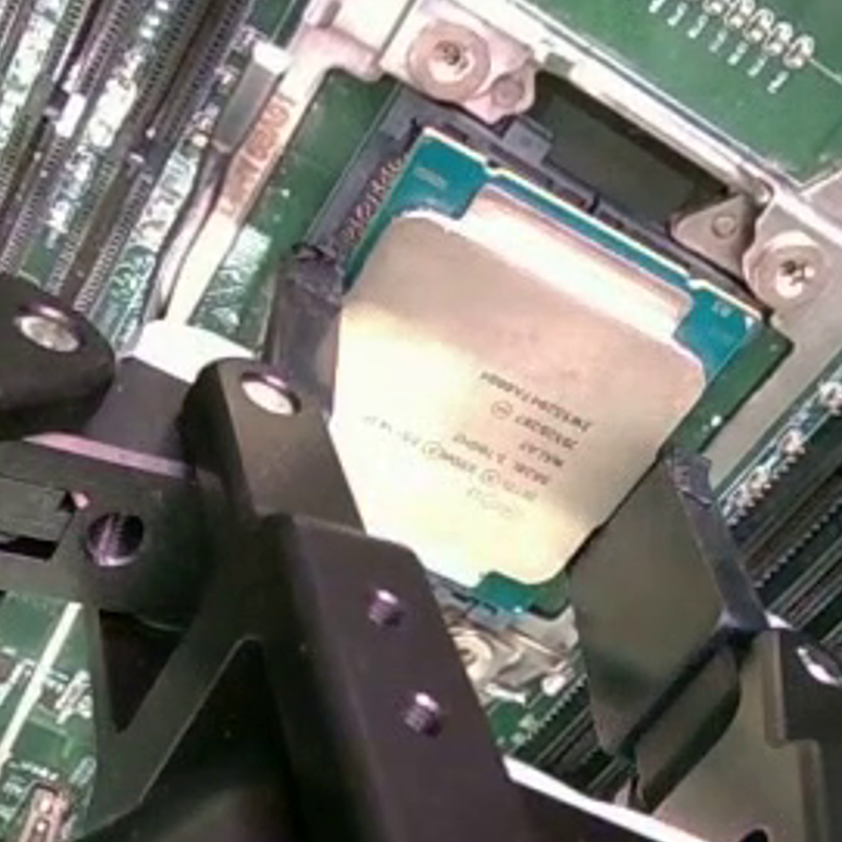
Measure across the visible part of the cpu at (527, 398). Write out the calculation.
Actual size ≈ 4.3 cm
Edges: (342, 297), (647, 463)
Size in pixels = √((647 − 342)² + (463 − 297)²) = 347 px
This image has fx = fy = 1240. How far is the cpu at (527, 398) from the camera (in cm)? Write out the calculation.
Distance = focal length × actual size ÷ size in pixels = 1240 × 4.3 ÷ 347 = 15.4 cm
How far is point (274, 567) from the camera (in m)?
0.087
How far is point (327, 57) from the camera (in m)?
0.133
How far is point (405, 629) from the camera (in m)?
0.085
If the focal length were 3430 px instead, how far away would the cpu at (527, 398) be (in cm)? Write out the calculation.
Distance = focal length × actual size ÷ size in pixels = 3430 × 4.3 ÷ 347 = 42.5 cm
